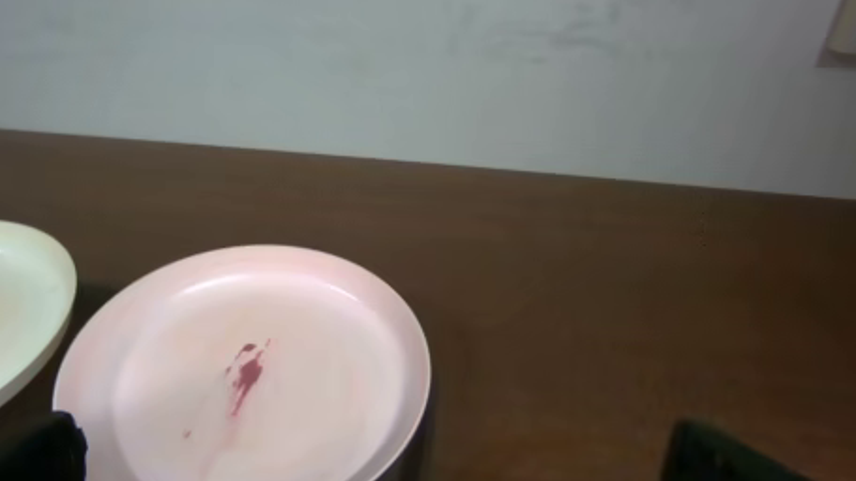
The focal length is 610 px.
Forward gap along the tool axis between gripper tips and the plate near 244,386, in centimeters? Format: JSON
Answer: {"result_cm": 18.7}
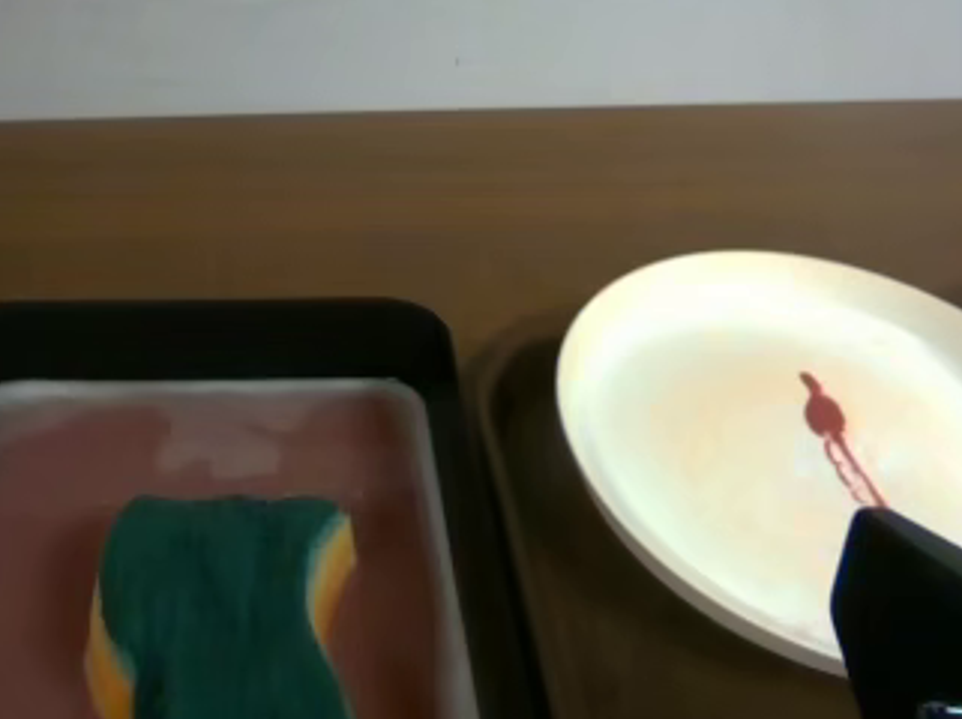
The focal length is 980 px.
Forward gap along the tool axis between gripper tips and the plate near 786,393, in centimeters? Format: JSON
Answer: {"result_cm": 23.1}
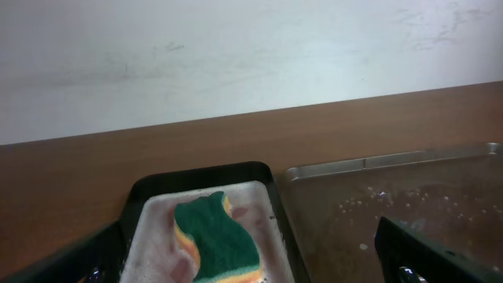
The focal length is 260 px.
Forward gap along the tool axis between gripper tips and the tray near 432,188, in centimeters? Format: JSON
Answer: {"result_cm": 22.1}
